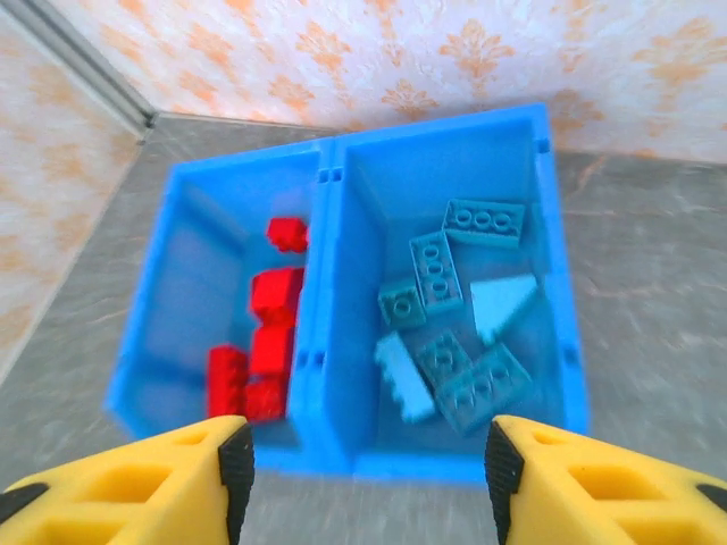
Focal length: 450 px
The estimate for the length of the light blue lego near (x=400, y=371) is 0.066 m.
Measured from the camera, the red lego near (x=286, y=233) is 0.418 m away.
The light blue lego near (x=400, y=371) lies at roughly 0.331 m from the camera.
